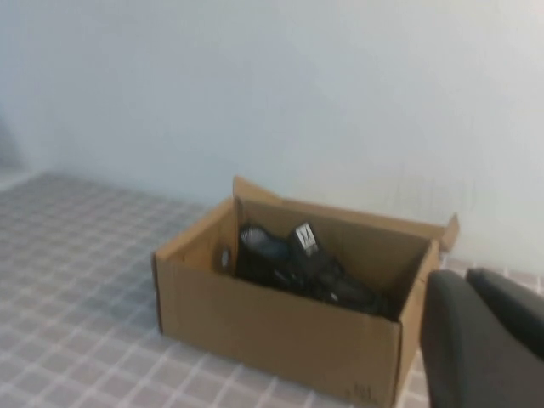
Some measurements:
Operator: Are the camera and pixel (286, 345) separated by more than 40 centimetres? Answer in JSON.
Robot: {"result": true}
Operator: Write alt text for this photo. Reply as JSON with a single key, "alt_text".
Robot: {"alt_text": "An open cardboard box holding dark items, on a grey tiled surface in front of a pale wall"}
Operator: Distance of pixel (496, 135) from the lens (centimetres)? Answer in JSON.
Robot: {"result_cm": 74.3}
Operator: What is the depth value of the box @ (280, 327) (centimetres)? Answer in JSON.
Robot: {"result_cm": 60.3}
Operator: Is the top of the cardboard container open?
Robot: Yes, its top is open.
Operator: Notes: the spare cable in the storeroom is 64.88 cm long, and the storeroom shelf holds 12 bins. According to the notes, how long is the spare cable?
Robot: The spare cable is 64.88 cm long.
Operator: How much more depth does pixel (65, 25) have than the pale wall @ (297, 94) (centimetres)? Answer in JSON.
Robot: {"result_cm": 15.2}
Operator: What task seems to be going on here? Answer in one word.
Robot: Picking
